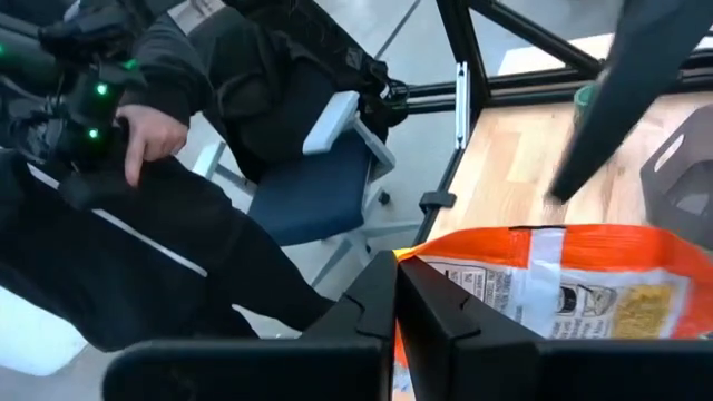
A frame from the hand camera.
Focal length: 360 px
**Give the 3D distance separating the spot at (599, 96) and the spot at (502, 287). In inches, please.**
2.4 inches

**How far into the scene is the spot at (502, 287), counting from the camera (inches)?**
4.4 inches

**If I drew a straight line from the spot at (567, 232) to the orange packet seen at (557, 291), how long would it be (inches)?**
0.7 inches

